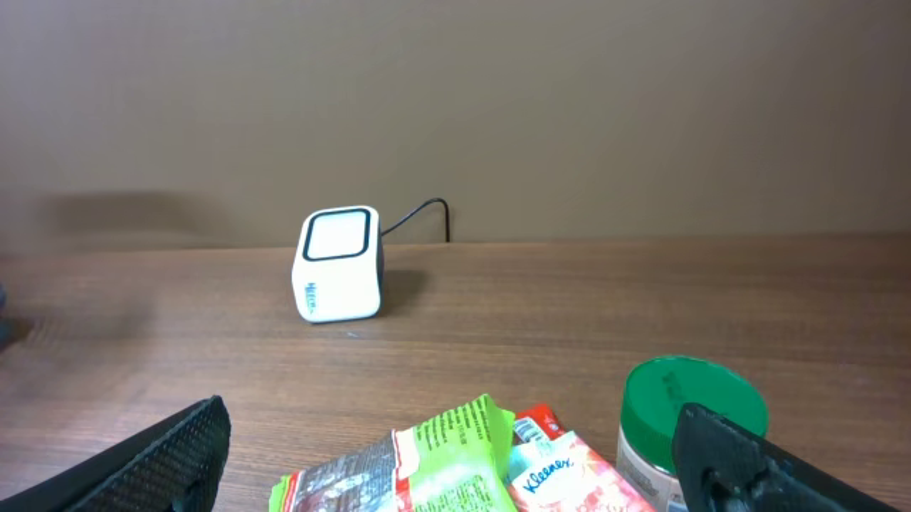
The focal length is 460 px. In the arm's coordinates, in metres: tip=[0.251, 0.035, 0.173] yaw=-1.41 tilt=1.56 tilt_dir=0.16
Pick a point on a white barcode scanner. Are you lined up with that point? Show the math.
White barcode scanner: at (336, 270)
Where the gripper would land if lowered vertically: below the image
Gap right in the image: about -0.131 m
Gap up in the image: about 0.346 m
Image right, in the arm's axes = (cos(yaw), sin(yaw)) = (cos(-1.41), sin(-1.41)) = (0.160, -0.987)
Image up, in the arm's axes = (-sin(yaw), cos(yaw)) = (0.987, 0.160)
Move = gap right * image right + gap up * image up = -0.131 * (0.160, -0.987) + 0.346 * (0.987, 0.160) = (0.321, 0.185) m
Target = tip + move = (0.251, 0.035) + (0.321, 0.185) = (0.572, 0.220) m
Distance to move = sqrt(0.321^2 + 0.185^2) = 0.370 m
Lined up (within 0.02 m)? 0.370 >= 0.02, so no
